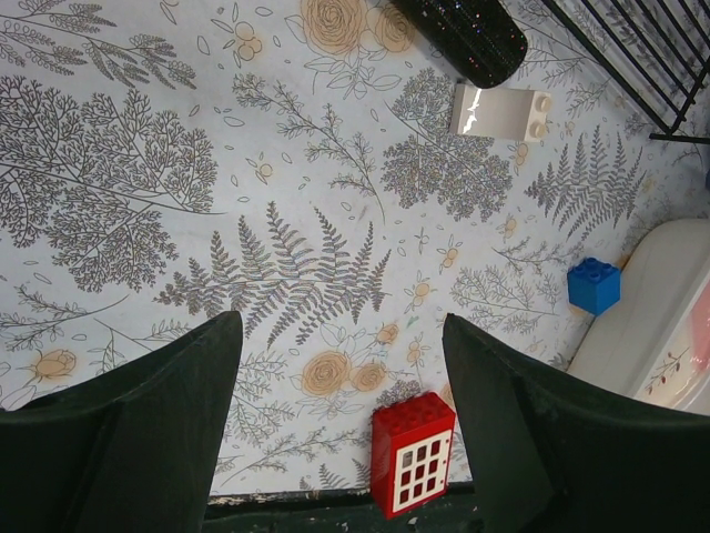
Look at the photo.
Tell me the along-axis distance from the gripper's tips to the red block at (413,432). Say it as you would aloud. Four centimetres
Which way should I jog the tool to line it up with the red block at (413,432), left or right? Right
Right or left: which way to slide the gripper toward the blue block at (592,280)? Right
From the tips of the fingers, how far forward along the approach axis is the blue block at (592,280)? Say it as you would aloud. Seventeen centimetres
